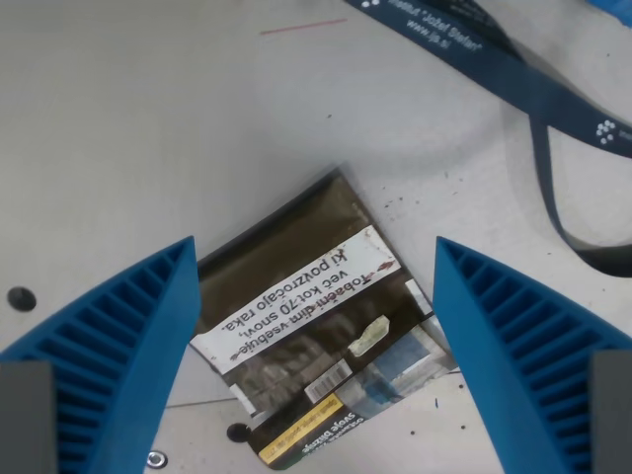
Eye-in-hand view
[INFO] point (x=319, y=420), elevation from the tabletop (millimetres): 29
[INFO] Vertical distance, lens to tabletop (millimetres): 335
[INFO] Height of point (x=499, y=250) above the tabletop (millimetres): 0
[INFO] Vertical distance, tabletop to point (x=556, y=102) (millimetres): 18
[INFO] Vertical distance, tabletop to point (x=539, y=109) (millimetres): 18
